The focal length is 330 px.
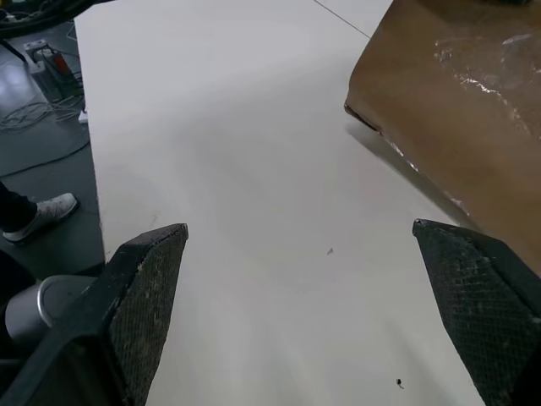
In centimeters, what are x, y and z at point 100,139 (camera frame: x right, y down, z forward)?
(-18.0, -6.8, 35.4)

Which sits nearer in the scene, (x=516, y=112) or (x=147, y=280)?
(x=147, y=280)

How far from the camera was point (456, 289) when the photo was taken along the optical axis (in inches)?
3.12

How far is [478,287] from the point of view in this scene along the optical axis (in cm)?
7.2

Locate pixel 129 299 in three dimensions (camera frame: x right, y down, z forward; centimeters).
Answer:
(-2.7, 1.9, 6.4)

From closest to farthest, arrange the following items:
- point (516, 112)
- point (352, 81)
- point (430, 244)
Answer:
point (430, 244)
point (516, 112)
point (352, 81)

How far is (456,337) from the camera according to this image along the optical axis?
0.260 ft

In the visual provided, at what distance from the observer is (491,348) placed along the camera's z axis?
0.067 metres

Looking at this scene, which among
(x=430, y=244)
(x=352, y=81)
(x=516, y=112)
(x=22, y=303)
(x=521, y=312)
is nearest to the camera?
(x=521, y=312)

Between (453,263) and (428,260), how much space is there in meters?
0.013

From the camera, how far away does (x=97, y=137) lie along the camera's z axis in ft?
1.168

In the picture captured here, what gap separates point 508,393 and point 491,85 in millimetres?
212

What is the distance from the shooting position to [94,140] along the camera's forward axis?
35.2cm

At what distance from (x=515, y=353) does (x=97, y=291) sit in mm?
80

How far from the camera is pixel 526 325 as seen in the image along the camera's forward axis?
0.059 metres

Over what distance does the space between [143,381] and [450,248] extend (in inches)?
3.07

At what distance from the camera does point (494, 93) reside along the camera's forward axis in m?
0.211

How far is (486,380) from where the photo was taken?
0.069 meters

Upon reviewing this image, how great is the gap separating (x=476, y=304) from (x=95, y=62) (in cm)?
53.4

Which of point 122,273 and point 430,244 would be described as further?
point 430,244

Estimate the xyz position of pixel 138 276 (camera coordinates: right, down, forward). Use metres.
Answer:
(-0.027, 0.015, 0.068)

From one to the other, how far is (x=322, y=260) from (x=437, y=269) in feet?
0.476

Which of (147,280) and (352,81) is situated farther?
(352,81)
